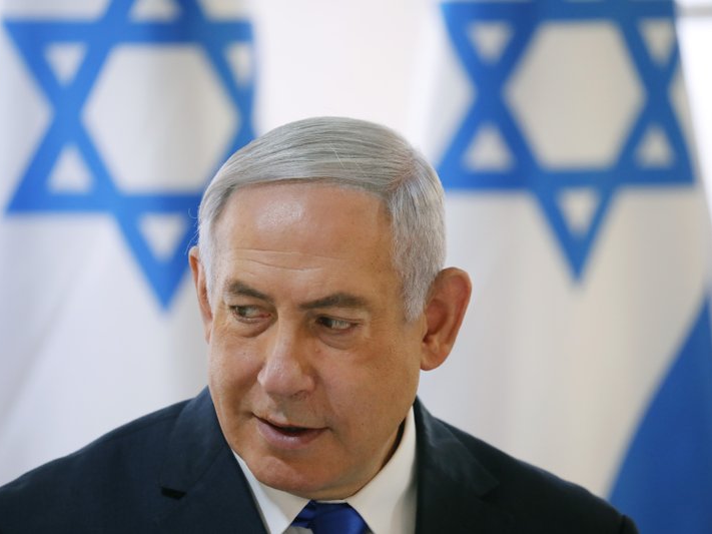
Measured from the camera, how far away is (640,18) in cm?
667

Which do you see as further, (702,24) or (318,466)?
(702,24)

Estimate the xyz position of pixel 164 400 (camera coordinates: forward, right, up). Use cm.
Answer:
(640, -60, -41)

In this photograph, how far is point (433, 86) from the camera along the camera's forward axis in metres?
6.59

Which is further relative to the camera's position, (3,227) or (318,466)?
(3,227)

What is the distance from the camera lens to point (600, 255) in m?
6.56

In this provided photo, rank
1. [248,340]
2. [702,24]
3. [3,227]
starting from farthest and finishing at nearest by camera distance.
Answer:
[702,24]
[3,227]
[248,340]

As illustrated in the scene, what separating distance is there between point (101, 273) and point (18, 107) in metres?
0.56

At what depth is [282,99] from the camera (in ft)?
21.5

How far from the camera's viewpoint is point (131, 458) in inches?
161

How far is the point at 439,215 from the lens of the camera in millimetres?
3990

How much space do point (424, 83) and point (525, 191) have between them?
0.49 m

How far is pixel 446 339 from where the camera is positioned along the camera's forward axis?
4090 millimetres

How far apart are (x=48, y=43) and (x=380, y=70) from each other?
107 cm

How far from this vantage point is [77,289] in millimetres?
6293

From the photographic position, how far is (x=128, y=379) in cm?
637

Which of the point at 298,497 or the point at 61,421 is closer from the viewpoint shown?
the point at 298,497

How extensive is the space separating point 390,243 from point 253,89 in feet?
9.58

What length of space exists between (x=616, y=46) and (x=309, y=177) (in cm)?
330

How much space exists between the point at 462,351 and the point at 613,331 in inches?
19.1

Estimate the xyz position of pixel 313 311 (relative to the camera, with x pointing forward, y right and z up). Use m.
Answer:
(3.52, -0.07, -0.08)

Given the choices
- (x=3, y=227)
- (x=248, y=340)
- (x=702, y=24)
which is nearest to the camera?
(x=248, y=340)

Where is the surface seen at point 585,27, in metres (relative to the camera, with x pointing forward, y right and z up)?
(6.67, 0.74, 0.78)
